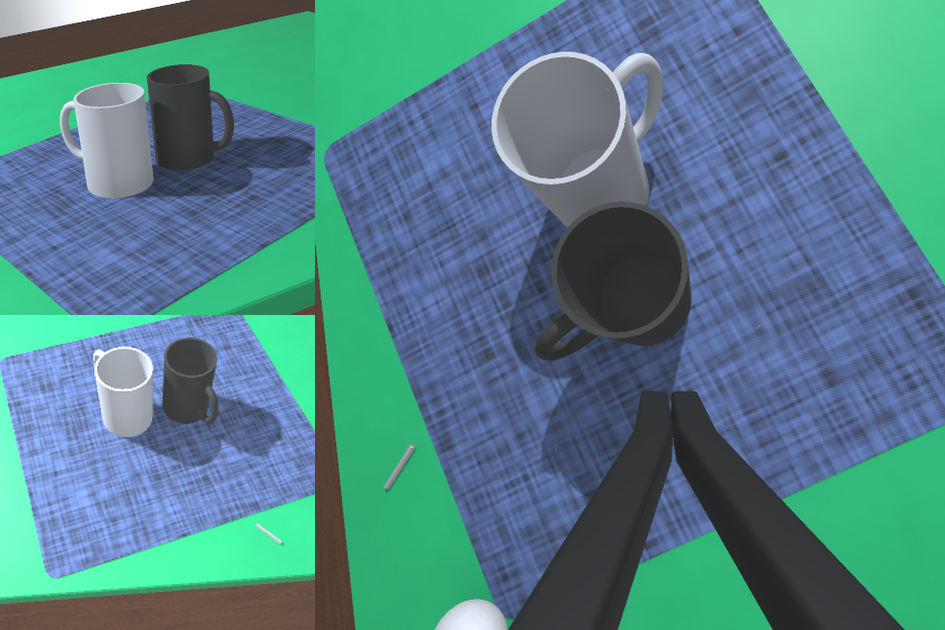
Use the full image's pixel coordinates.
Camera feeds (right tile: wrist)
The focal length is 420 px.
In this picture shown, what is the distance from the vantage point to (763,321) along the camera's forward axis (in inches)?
11.74

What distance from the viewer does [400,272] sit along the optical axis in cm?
34.9

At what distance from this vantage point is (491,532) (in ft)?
1.027

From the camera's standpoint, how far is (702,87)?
1.064ft

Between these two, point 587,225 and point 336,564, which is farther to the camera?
point 336,564

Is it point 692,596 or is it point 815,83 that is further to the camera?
point 815,83

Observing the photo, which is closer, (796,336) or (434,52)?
(796,336)

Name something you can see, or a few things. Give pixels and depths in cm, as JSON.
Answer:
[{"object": "mug", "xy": [618, 280], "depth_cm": 31.4}]

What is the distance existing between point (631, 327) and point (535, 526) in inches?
6.34

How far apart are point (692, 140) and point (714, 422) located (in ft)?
0.694

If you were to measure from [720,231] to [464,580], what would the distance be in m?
0.322

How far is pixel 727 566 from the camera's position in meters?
0.285

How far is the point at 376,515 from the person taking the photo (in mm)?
330

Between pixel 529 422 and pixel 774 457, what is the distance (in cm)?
17.8

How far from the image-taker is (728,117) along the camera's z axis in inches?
12.54

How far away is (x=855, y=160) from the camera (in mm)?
300

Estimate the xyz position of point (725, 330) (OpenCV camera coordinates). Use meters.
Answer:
(0.068, 0.011, 0.302)

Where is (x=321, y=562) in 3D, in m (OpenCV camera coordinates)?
(-0.973, 0.784, 1.327)
